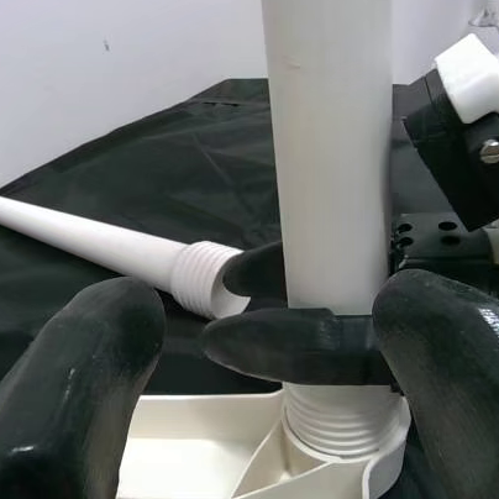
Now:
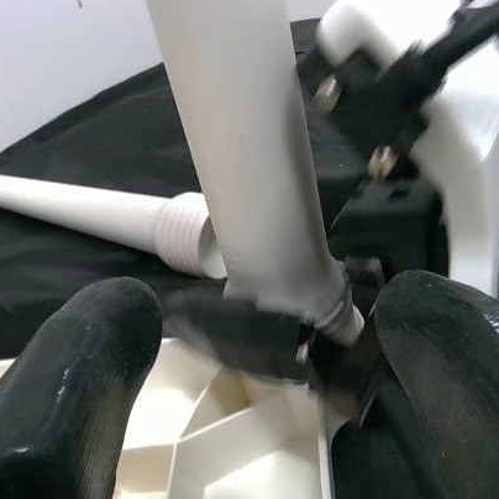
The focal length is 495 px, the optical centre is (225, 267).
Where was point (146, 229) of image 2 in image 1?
[163, 269]
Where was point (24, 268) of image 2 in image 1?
[44, 294]
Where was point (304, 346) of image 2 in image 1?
moved
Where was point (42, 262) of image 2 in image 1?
[61, 290]
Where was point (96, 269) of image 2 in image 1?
hidden
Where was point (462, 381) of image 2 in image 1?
on the gripper
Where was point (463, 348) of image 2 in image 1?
on the gripper
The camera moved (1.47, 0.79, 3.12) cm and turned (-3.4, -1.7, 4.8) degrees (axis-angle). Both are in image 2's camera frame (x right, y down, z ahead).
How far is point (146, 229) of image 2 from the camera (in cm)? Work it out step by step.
Same point in image 1: (163, 269)
Lens distortion: small
With the camera's turn undone = (163, 269) rotated by (3.4, 1.7, -4.8) degrees = (177, 244)
Disparity in x = 177 - 146 = 31 px
Pixels from centre = 177 - 225 = -48 px
Depth = (focal length * move right - pixels from centre * move ahead) / disparity = (495 * 1.47 - (-48) * 3.12) / 31 = (727.65 - (-149.76)) / 31 = 877.41 / 31 = 28.3 cm
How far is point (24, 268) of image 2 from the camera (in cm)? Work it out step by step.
Same point in image 1: (44, 294)
Lens distortion: small
With the camera's turn undone = (44, 294) rotated by (3.4, 1.7, -4.8) degrees = (62, 279)
Disparity in x = 62 - 24 = 38 px
Pixels from centre = 62 - 225 = -163 px
Depth = (focal length * move right - pixels from centre * move ahead) / disparity = (495 * 1.47 - (-163) * 3.12) / 38 = (727.65 - (-508.56)) / 38 = 1236.21 / 38 = 32.5 cm
